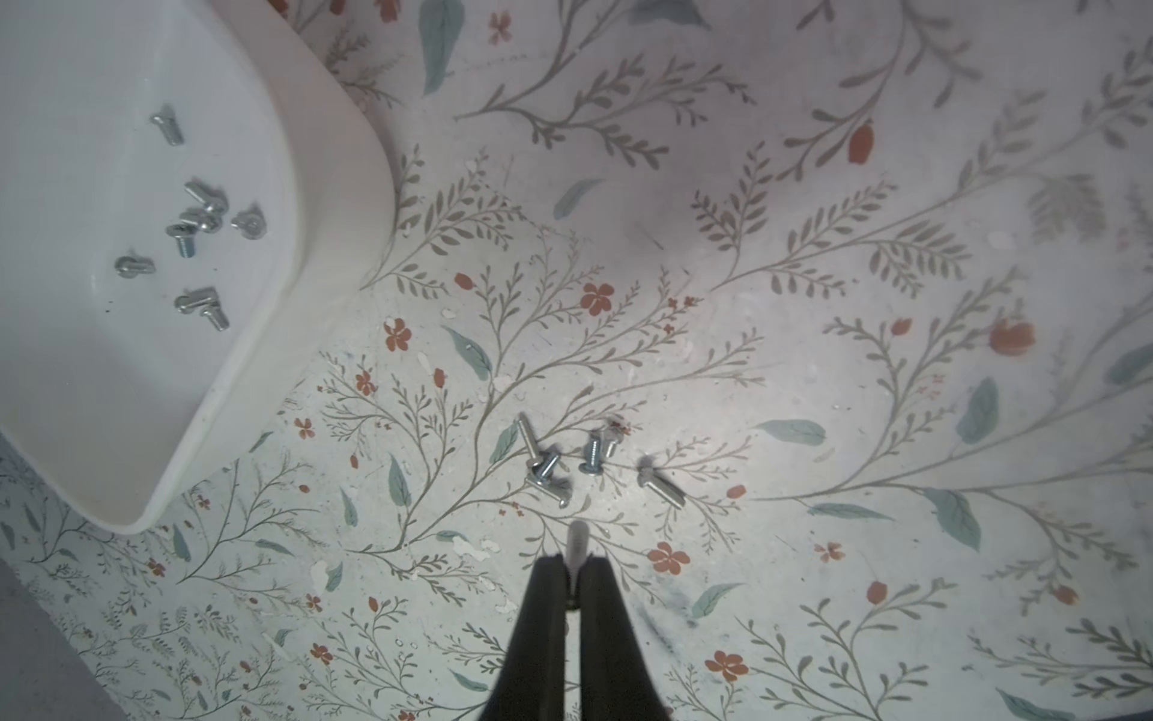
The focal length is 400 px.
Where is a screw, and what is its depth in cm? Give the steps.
Pixel: (650, 482)
Endpoints: (638, 472), (684, 499)
Size in the image = √((684 − 638)² + (499 − 472)²) = 53 px
True size ≈ 2.4 cm
Depth = focal length × true size / size in the image = 400 × 2.4 / 53 = 18.1 cm
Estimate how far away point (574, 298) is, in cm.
17.5
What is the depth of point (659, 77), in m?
0.144
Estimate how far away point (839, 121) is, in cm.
13.4
